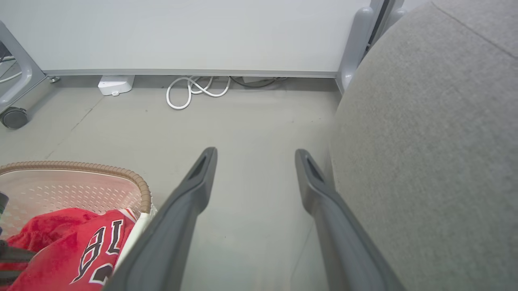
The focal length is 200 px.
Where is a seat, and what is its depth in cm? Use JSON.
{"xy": [425, 142], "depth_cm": 13.1}
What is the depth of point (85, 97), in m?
0.630
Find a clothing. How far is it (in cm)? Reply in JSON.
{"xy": [69, 242], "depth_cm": 24.6}
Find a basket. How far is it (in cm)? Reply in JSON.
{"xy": [101, 169], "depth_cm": 27.2}
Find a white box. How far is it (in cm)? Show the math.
Pixel: (115, 85)
Opposite edges: (98, 85), (132, 85)
Span in pixels = 132 - 98 = 34 px
Real span ≈ 10.3 cm
Distance = focal length · real span / span in pixels = 200 · 10.3 / 34 = 60.6 cm
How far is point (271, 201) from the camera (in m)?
0.401
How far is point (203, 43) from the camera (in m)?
0.510
